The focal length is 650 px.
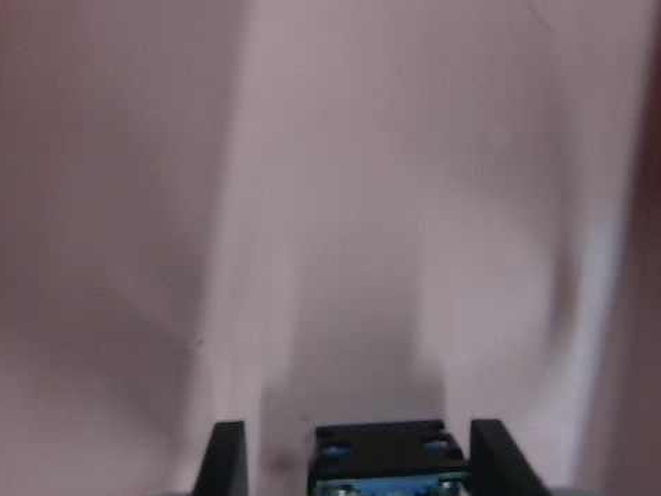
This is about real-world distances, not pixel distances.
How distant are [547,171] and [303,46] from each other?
6.6cm

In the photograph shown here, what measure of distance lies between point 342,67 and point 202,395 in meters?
0.087

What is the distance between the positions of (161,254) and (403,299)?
0.197 ft

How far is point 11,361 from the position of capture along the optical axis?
15.7 centimetres

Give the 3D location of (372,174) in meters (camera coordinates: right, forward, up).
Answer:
(0.010, 0.155, 0.018)

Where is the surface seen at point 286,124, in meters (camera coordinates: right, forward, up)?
(-0.010, 0.153, 0.030)

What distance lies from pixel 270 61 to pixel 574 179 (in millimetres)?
78

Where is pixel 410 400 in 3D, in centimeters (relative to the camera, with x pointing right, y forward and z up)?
(2.0, 16.4, -3.8)

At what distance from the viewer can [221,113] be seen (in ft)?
0.497

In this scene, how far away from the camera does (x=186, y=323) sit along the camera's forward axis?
0.519ft

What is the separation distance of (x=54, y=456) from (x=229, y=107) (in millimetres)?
97

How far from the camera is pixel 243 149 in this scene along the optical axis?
0.153 metres

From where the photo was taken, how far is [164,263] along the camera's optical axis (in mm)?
156

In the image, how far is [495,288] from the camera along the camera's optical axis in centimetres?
16.0

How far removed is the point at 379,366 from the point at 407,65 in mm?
73

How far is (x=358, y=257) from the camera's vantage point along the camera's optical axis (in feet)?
0.518

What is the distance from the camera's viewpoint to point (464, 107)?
0.505ft

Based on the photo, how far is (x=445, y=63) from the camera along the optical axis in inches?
5.99
